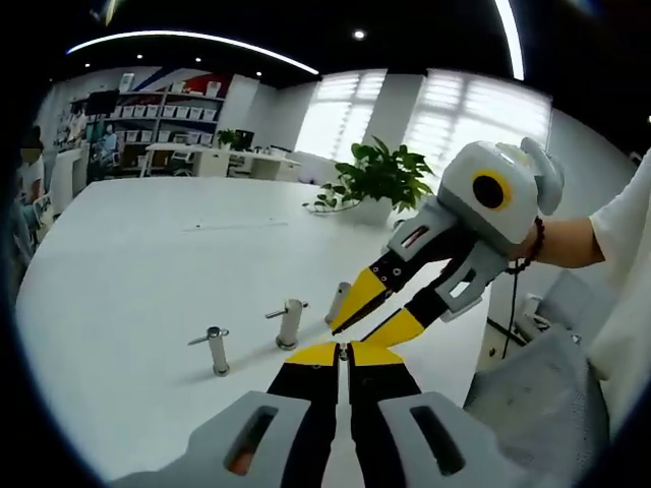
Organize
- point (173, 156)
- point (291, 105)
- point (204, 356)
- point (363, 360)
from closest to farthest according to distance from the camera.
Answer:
point (363, 360) → point (204, 356) → point (173, 156) → point (291, 105)

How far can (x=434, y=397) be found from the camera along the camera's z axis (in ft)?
0.18

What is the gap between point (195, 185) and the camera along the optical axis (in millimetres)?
700

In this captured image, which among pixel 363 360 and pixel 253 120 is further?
pixel 253 120

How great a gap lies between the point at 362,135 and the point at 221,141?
2.20 m

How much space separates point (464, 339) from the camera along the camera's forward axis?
336mm

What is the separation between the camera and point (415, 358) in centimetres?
26.9

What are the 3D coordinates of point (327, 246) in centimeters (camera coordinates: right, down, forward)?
(-3.2, -0.3, 54.4)

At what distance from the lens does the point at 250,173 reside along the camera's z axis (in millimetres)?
3828

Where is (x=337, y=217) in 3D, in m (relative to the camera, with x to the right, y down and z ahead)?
(-0.009, -0.118, 0.828)

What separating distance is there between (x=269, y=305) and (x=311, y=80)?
16.774ft

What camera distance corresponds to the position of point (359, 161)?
2.888 feet

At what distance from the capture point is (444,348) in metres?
0.30

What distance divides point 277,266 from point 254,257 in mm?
50

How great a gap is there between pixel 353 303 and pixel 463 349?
30.7 cm

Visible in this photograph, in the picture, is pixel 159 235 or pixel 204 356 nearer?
pixel 204 356

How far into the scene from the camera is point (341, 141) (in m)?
3.27

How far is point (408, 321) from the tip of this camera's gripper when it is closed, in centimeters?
4.1

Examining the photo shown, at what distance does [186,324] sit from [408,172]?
833 millimetres

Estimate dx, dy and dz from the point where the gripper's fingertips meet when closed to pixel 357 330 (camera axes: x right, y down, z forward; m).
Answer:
(0.023, 0.063, 0.180)

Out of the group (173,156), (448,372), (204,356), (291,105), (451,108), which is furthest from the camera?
(291,105)

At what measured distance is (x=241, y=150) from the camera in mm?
3023

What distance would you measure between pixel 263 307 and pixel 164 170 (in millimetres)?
4768

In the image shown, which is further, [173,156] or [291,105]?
[291,105]

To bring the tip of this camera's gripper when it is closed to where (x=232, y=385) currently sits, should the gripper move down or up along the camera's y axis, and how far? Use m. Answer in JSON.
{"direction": "down", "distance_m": 0.078}

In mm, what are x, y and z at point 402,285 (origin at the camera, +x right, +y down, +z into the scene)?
(43, 26, 143)

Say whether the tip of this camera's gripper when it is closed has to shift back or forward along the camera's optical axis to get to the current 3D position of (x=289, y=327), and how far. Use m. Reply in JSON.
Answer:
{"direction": "forward", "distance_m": 0.105}
